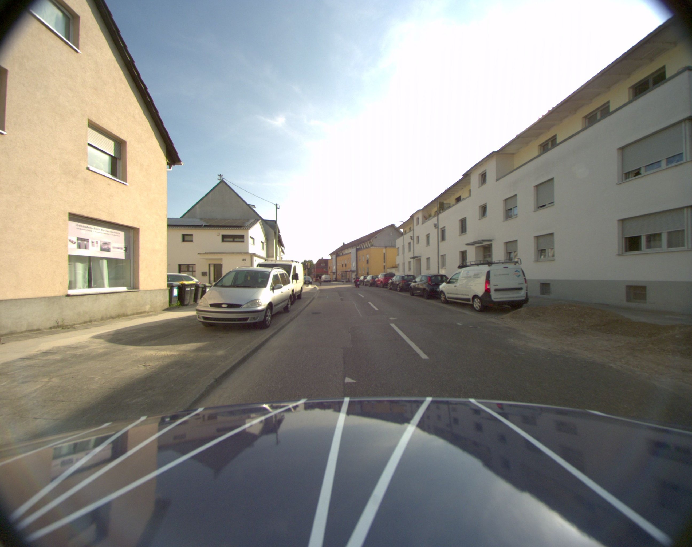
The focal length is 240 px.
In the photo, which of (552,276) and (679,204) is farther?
(552,276)

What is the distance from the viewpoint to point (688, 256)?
7462 millimetres

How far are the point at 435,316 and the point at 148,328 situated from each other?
9.15 meters

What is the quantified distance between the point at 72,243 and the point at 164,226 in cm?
320

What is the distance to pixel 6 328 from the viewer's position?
16.6 ft

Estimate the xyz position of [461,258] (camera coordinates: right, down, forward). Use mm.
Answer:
(9896, -1559, 21045)

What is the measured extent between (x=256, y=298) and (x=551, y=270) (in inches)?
548

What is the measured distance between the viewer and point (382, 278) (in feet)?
84.6

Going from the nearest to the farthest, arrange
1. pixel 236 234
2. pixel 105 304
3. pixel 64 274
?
1. pixel 64 274
2. pixel 105 304
3. pixel 236 234

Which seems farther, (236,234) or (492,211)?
(236,234)

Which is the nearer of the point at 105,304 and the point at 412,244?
the point at 105,304

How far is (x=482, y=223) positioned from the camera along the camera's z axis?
17.8m

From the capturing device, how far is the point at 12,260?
5191 mm

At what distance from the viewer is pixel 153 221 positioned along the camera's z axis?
29.2ft

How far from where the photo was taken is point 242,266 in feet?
66.6

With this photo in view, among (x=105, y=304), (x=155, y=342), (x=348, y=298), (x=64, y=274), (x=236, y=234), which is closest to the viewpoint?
(x=155, y=342)

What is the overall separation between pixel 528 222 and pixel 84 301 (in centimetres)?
1893

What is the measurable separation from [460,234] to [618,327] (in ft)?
53.8

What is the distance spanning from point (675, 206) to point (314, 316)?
12571 mm

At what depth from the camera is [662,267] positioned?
26.4 ft

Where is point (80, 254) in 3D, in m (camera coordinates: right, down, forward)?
(-7.33, -0.60, 6.68)

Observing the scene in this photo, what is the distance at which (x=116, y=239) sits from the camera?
25.4 ft

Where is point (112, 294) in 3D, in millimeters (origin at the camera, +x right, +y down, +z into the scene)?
(-7331, 565, 7588)
